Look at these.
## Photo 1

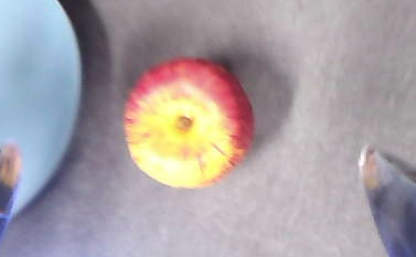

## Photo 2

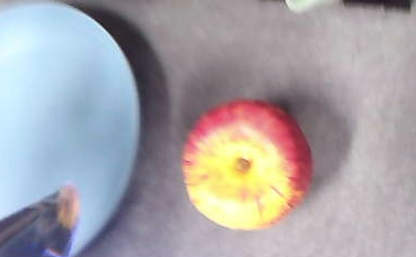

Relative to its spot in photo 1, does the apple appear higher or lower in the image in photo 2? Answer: Lower.
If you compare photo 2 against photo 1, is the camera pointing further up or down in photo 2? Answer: Up.
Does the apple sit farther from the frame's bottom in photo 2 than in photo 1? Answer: No.
